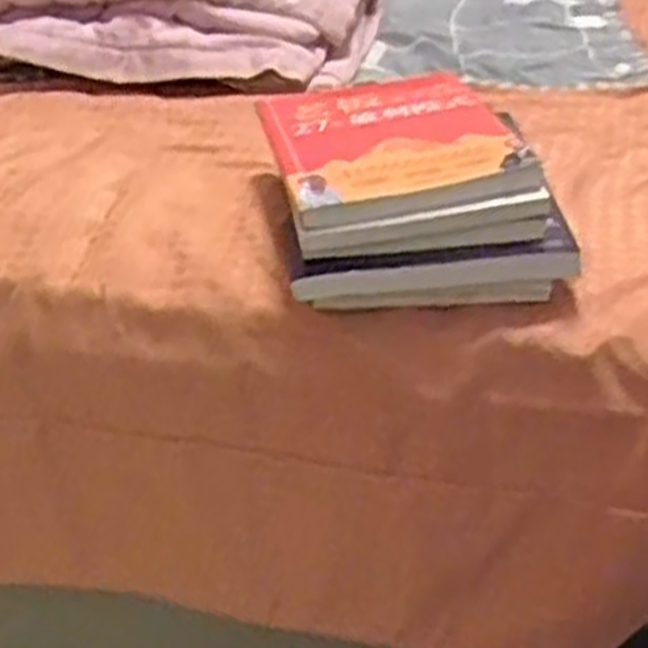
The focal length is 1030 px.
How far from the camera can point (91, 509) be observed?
724mm

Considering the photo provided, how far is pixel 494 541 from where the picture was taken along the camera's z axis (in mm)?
637

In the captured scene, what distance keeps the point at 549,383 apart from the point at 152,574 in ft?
1.055

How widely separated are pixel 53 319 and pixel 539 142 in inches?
16.75

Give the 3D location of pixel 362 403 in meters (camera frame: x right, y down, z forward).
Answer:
(0.024, 0.049, 0.633)

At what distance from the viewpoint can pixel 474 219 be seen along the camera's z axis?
1.961ft

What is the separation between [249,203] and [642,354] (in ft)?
0.974

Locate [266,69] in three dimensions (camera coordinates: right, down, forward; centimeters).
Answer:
(-5.5, -24.8, 102.9)

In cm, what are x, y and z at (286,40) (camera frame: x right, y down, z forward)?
(-3.7, -28.7, 107.0)

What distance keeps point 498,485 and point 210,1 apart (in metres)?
0.648

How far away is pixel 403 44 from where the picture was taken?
3.963ft

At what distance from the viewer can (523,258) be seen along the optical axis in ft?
1.983

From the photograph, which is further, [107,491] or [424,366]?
[107,491]

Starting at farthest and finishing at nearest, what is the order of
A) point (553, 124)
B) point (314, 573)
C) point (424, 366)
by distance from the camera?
point (553, 124), point (314, 573), point (424, 366)

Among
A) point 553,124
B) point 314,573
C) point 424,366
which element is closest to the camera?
point 424,366

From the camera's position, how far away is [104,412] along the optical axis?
0.700m

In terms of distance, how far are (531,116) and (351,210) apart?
1.272 feet

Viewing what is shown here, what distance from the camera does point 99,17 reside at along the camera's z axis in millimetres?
1087

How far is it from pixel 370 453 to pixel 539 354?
0.124 metres

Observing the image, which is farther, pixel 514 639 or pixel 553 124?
pixel 553 124

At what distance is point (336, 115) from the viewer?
0.730 meters

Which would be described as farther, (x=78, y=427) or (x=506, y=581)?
(x=78, y=427)

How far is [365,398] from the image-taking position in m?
0.631
